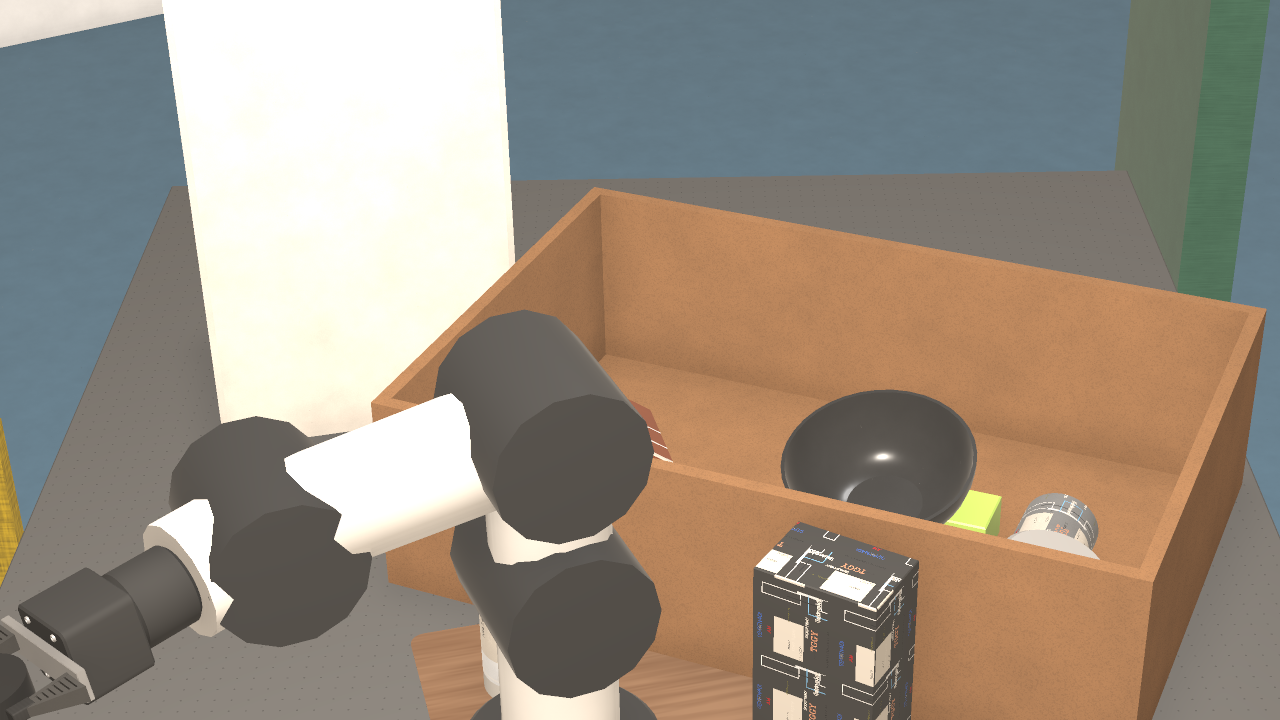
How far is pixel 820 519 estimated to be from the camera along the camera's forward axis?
156.0 centimetres

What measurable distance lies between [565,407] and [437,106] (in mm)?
555

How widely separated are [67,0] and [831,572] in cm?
373.1

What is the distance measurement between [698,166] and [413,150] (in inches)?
94.67

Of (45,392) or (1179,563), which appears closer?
(1179,563)

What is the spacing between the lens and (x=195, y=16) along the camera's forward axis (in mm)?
1748

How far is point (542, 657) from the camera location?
4.710 feet

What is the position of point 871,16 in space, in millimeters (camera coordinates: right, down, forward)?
(509, -756, 4859)

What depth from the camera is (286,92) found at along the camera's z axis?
179.7cm

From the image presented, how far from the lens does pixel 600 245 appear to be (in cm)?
200.9

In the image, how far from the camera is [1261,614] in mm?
1713

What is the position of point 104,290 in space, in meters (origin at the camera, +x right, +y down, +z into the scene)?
(-0.934, -0.121, 3.851)

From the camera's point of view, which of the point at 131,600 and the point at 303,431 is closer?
the point at 131,600

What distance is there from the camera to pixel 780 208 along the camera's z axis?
2.33 m

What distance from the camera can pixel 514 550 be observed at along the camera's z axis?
56.24 inches

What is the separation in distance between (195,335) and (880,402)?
0.70 meters

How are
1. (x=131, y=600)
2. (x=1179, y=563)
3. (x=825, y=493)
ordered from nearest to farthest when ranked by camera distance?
(x=131, y=600) < (x=1179, y=563) < (x=825, y=493)

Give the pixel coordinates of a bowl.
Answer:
(884,454)
